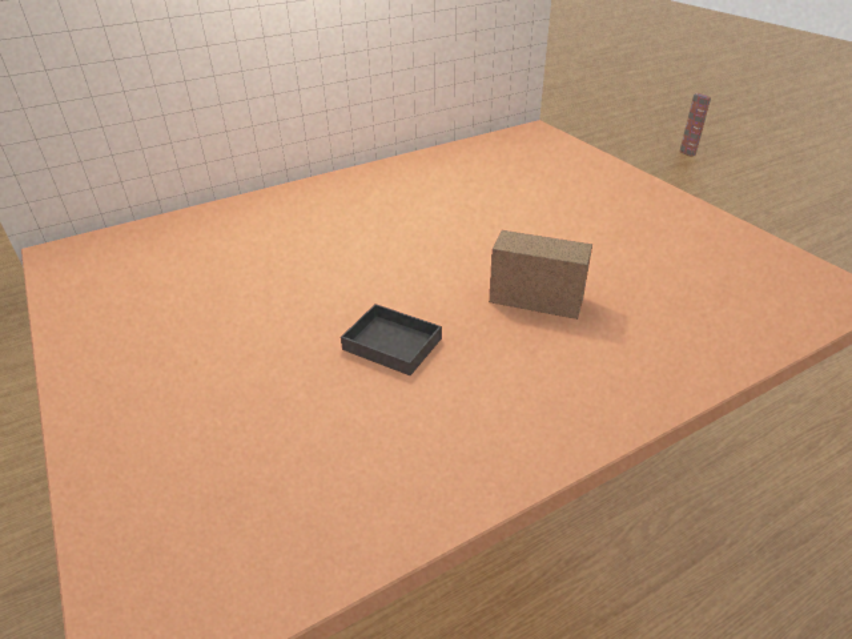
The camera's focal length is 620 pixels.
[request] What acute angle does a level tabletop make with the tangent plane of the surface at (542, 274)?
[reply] 90 deg.
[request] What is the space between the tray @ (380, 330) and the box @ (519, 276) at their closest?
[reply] 10 cm.
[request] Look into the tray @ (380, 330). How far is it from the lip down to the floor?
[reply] 2 cm.
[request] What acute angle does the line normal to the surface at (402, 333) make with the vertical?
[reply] 2 deg.
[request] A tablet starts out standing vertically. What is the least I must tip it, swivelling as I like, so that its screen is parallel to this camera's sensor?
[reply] 38 deg.
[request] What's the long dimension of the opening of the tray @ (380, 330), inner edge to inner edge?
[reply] 9 cm.
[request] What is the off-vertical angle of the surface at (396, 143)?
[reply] 0 deg.
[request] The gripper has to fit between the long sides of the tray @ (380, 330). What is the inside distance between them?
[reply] 7 cm.
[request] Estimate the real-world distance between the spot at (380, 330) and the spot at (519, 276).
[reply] 19 cm.
